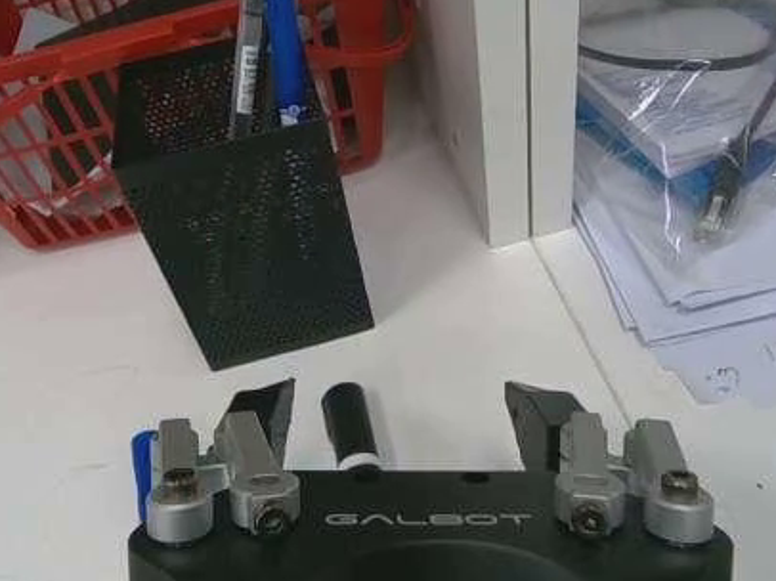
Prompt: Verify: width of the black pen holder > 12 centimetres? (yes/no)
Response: No.

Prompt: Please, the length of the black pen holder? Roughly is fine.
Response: 13 centimetres.

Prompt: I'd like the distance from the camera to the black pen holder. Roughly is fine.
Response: 26 centimetres.

